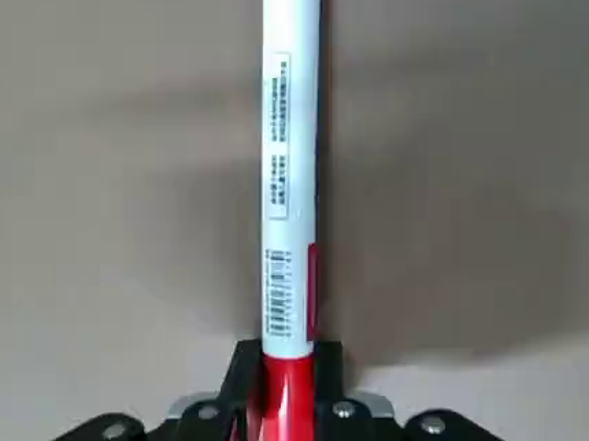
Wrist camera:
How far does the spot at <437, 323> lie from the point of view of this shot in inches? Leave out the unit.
5.9
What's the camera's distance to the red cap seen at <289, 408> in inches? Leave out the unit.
5.6
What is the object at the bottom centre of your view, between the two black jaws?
A white and red marker pen
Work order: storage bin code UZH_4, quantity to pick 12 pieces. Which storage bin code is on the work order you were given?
UZH_4
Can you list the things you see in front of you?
I see a white and red pen-like object with printed labels, black gripper parts with metal screws, and a plain greyish-beige surface.
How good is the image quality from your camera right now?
The image is somewhat soft and low in resolution, with the small print too blurry to read and soft shadows on the surface.
